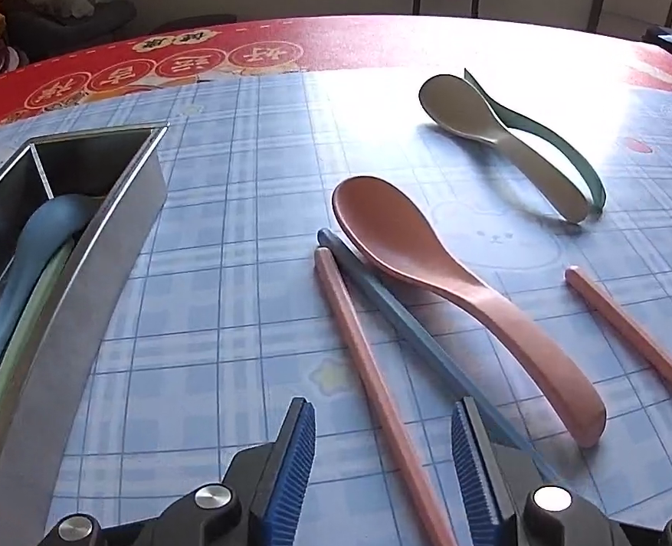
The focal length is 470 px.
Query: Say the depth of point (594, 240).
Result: 0.215 meters.
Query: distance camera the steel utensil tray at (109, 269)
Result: 0.178 meters.
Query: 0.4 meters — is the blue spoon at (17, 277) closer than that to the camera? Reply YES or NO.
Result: YES.
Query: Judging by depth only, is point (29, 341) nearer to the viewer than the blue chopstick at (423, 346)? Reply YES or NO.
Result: YES.
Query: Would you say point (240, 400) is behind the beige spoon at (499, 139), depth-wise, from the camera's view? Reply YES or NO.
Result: NO.
